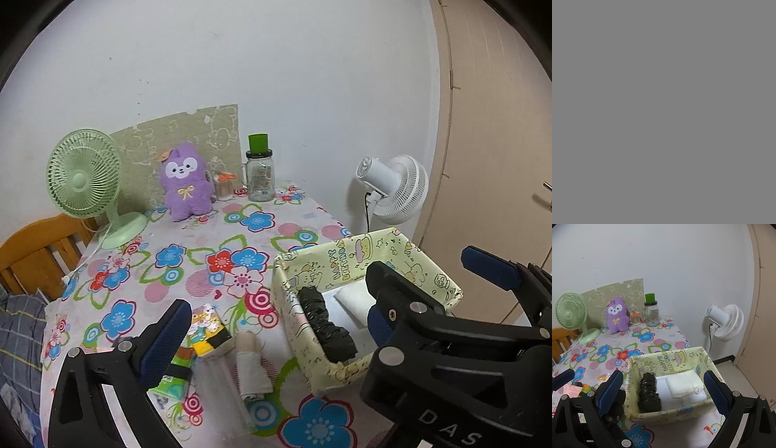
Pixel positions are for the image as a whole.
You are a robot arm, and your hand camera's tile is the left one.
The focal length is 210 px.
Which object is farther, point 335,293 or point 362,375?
point 335,293

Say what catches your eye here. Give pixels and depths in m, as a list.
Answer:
- flowered tablecloth (221, 255): 0.410 m
- beige rolled cloth (250, 365): 0.218 m
- small yellow printed packet (207, 327): 0.252 m
- green packet (172, 382): 0.182 m

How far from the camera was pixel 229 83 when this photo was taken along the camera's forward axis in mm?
493

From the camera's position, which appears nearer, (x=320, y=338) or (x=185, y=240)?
(x=320, y=338)

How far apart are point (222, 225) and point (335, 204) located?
560mm

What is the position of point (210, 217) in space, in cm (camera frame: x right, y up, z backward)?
(-17.8, 6.1, -53.6)

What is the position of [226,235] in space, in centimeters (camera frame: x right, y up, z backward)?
(-11.7, 1.1, -46.5)

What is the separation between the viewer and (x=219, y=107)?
0.529 m

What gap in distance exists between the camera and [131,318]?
280mm

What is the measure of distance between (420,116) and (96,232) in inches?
58.11

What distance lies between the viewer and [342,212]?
93.0cm

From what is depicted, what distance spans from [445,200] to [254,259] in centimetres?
112.0

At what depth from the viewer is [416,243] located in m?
1.193

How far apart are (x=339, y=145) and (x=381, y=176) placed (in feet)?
0.672

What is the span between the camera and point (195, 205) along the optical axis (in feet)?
1.731

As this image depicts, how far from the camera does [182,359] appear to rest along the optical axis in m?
0.211

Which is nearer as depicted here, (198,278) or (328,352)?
(328,352)

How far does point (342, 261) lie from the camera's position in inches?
11.15
